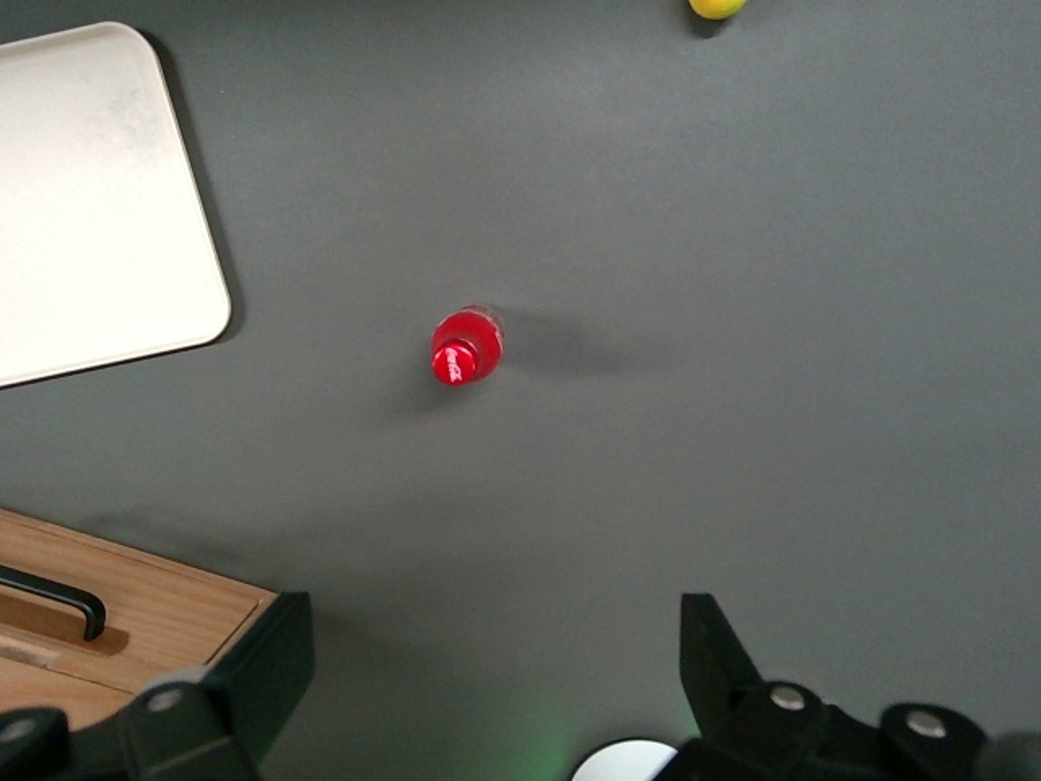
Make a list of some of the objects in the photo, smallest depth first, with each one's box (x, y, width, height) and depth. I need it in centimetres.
- red bottle: [431, 306, 72, 80]; 39.4 cm
- wooden drawer box: [0, 509, 275, 220]; 54.3 cm
- white tray: [0, 23, 231, 364]; 56.1 cm

